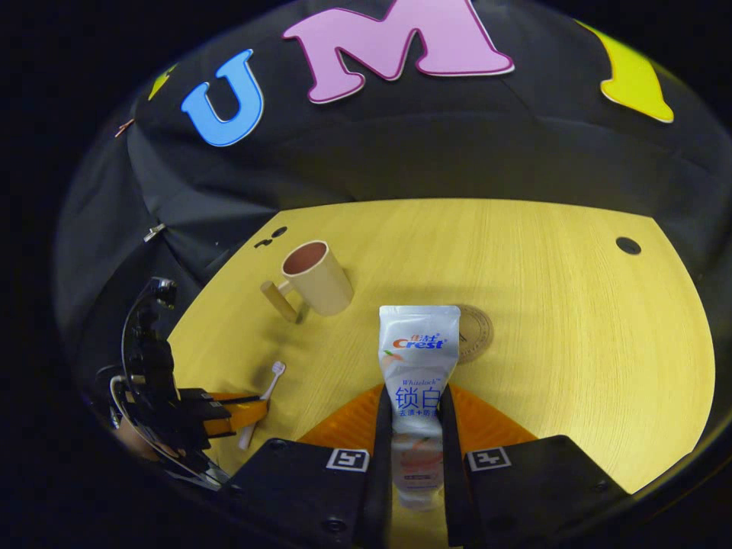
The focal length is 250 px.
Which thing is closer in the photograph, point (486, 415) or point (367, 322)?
point (486, 415)

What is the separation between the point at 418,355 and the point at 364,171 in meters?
0.509

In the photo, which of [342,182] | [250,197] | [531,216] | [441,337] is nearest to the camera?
[441,337]

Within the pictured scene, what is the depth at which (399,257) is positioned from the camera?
0.442 metres

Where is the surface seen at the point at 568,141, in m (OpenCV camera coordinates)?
(0.331, -0.275, 0.253)

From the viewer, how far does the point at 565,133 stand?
9.56 inches

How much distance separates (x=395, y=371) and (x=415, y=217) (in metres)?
0.461

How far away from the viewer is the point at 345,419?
0.316ft

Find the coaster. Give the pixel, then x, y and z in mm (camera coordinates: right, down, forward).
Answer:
[474,334], at (134, 86, 277)

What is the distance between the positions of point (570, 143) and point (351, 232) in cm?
50.9

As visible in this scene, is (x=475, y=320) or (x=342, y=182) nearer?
(x=475, y=320)

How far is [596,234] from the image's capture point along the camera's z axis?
29.6cm

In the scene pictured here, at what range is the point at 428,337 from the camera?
12.4cm

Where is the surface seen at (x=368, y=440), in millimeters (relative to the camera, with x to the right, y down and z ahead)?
(-3, 75, 78)

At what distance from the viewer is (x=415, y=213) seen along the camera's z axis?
1.750 feet

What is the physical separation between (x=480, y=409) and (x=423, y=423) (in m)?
0.029

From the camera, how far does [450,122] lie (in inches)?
13.17

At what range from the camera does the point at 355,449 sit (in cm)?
7.1
